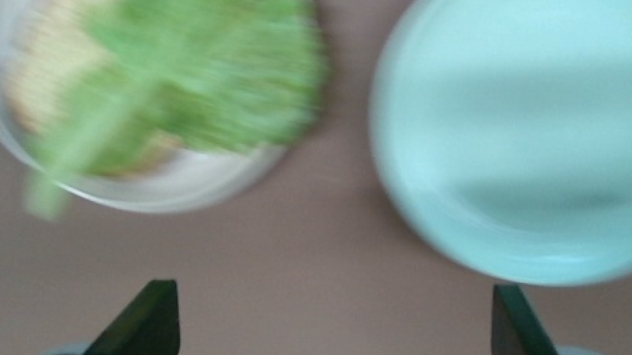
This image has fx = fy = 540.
Prompt: Which direction, right or left, would you tug the mint green plate at 564,106 to get it farther from the middle of the image?
Response: right

Prompt: Relative to the lettuce, is the camera's pointing error a leftward one?
Response: no

Prompt: Want the lettuce farther from the image centre? Push it from which side, left or right?
Response: right

